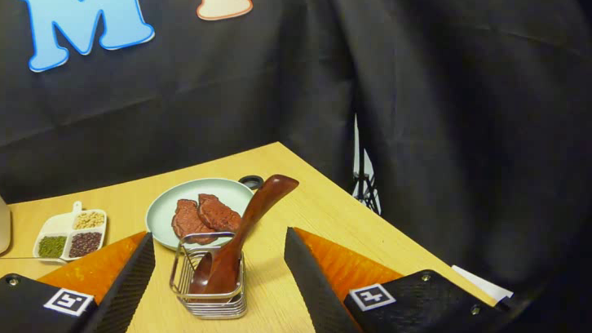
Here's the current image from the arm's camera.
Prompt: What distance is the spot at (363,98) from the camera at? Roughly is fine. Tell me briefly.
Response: Roughly 74 centimeters.

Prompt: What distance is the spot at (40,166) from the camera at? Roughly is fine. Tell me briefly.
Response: Roughly 44 centimeters.

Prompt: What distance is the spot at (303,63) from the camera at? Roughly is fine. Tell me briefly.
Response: Roughly 72 centimeters.

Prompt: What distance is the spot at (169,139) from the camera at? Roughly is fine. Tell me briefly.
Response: Roughly 63 centimeters.

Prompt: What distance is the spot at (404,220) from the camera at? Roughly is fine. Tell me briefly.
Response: Roughly 77 centimeters.

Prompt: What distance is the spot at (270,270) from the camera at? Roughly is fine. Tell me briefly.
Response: Roughly 34 centimeters.

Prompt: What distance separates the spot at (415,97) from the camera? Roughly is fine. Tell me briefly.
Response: Roughly 65 centimeters from the viewpoint.

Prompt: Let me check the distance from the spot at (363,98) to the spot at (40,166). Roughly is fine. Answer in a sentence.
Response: That's roughly 94 centimeters.

